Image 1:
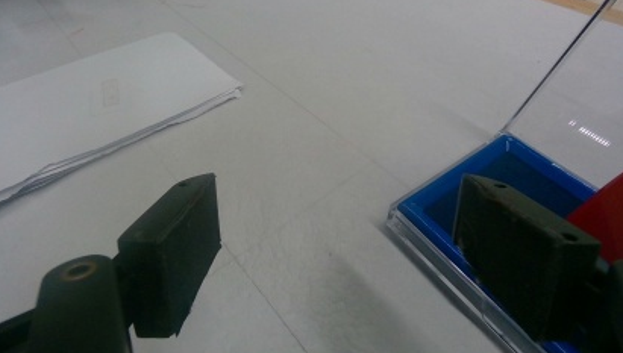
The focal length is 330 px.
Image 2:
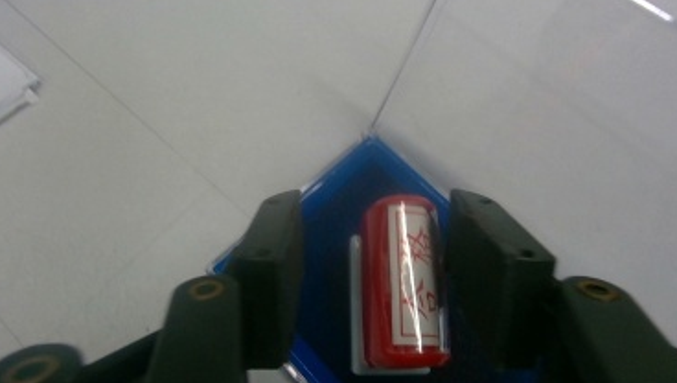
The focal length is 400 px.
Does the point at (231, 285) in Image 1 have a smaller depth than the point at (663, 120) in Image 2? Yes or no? Yes.
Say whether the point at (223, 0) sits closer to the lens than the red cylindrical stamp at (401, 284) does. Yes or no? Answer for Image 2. No.
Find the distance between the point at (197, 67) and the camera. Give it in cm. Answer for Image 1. 23.5
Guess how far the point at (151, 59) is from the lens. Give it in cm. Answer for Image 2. 20.1
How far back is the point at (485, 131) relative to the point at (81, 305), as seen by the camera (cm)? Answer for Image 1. 15.1
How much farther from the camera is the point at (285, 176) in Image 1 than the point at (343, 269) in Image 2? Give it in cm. 3.1
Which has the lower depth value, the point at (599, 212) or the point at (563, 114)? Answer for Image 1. point at (599, 212)
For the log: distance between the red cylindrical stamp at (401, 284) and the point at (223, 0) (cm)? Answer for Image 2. 19.3
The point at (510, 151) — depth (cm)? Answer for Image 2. 18.4
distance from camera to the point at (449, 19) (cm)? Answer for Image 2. 21.5
